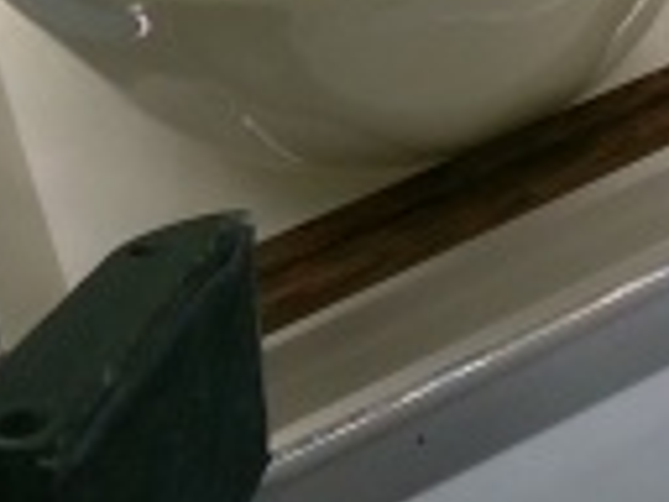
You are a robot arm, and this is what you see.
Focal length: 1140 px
pixel (572, 321) z distance from camera	154 millimeters.
pixel (2, 394) → the chopsticks at (488, 190) length	95 millimeters.
more remote of the chopsticks at (488, 190) and pixel (2, 394)	The chopsticks at (488, 190).
measured distance pixel (493, 394) to pixel (425, 159)	36 millimeters.
Distance (pixel (175, 415), pixel (222, 96))	71 millimeters.
closest between pixel (175, 415) and pixel (28, 2)	Pixel (175, 415).
